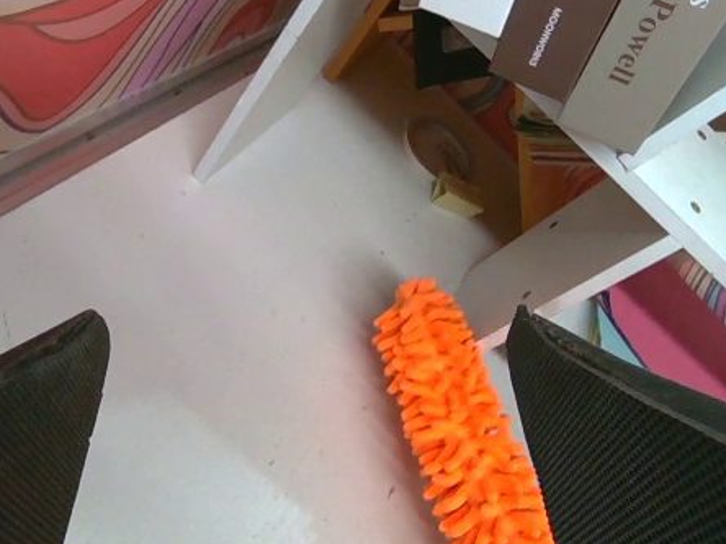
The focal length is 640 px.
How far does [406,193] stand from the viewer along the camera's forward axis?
65.8 centimetres

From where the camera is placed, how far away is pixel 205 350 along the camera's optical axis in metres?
0.447

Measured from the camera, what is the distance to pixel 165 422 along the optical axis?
40.7cm

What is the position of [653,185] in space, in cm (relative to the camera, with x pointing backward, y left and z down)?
(-36.8, -16.1, -4.9)

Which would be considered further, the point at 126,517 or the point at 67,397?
the point at 126,517

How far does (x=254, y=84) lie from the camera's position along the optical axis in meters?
0.434

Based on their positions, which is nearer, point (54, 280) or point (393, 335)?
point (54, 280)

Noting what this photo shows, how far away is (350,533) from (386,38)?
551 mm

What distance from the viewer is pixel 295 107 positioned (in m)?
0.624

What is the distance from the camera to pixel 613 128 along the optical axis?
0.335 m

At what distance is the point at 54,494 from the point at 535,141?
536 millimetres

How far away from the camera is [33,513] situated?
0.108 m

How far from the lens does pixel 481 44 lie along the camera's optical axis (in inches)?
12.89

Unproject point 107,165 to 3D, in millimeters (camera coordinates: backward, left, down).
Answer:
(-473, 195, -81)

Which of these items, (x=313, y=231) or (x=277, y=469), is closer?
(x=277, y=469)

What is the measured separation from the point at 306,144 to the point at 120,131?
6.75 inches

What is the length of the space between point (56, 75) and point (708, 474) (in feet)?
1.628

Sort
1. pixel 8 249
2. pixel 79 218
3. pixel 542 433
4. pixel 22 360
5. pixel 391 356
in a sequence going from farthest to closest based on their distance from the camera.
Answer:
pixel 391 356 → pixel 79 218 → pixel 8 249 → pixel 542 433 → pixel 22 360

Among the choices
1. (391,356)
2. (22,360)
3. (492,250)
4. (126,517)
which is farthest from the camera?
(492,250)

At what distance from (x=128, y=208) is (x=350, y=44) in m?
0.303

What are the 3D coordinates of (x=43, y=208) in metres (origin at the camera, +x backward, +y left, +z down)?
(-0.427, 0.221, -0.044)

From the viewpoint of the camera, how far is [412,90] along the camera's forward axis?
760 mm

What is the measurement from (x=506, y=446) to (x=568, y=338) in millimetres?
337
